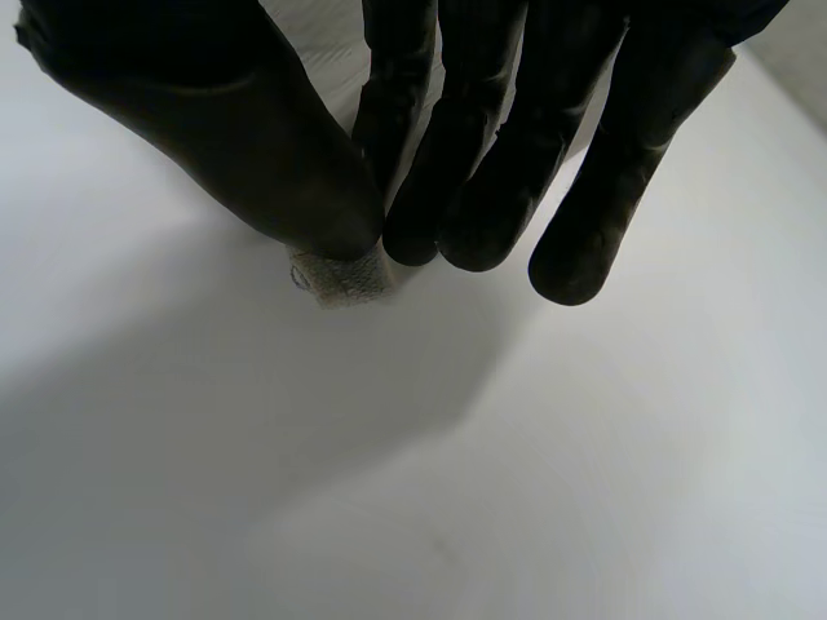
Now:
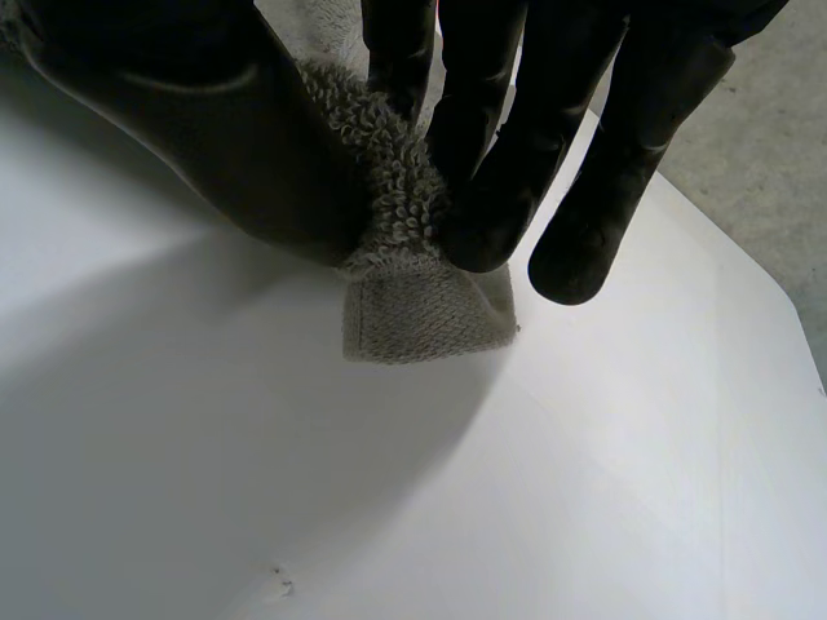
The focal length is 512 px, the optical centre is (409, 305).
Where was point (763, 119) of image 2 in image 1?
out of view
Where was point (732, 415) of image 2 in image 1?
out of view
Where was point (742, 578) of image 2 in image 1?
out of view
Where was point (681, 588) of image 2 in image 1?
out of view
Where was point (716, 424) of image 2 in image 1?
out of view
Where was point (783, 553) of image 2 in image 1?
out of view
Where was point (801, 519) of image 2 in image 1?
out of view
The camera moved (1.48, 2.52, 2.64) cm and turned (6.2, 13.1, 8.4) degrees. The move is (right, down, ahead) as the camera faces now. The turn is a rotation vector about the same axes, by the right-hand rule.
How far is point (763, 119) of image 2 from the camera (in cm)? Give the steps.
Same point in image 1: out of view, so can't triangulate
Estimated depth ~ 55.6 cm
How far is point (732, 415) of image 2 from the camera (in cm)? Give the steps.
Same point in image 1: out of view, so can't triangulate
Estimated depth ~ 27.4 cm
